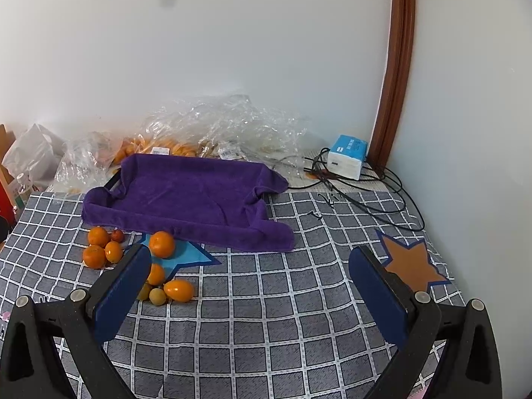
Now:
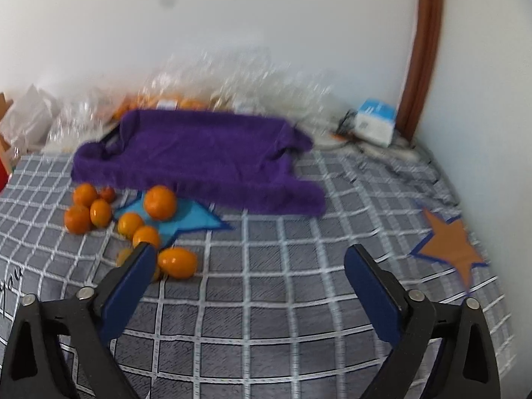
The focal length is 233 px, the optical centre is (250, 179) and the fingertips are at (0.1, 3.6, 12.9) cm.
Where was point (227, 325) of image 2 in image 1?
[217, 335]
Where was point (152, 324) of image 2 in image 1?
[162, 336]
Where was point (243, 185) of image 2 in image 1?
[227, 229]
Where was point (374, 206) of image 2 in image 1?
[337, 239]
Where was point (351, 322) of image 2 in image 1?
[311, 332]
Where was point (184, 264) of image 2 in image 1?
[184, 291]
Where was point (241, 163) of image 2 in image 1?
[226, 207]
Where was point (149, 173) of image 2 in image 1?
[150, 219]
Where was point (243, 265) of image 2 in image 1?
[228, 291]
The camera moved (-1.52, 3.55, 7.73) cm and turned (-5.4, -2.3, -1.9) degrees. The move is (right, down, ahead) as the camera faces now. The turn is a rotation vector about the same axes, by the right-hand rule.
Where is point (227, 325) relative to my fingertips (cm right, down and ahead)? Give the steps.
In image 1: (217, 335)
Lens distortion: too large to triangulate
Depth: about 18.0 cm
Right of the camera: about -2.0 cm
Down from the camera: about 13.2 cm
Offset = (right, down, depth) - fingertips = (-2.0, 13.2, 18.0) - (0.1, 3.6, 12.9) = (-2.1, 9.6, 5.1) cm
Between the fingers? no
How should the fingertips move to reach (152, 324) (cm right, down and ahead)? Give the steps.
In image 1: (162, 336)
Lens distortion: too large to triangulate
Depth: about 17.4 cm
Right of the camera: about -9.2 cm
Down from the camera: about 13.6 cm
Offset = (right, down, depth) - fingertips = (-9.2, 13.6, 17.4) - (0.1, 3.6, 12.9) = (-9.3, 10.0, 4.5) cm
Between the fingers? no
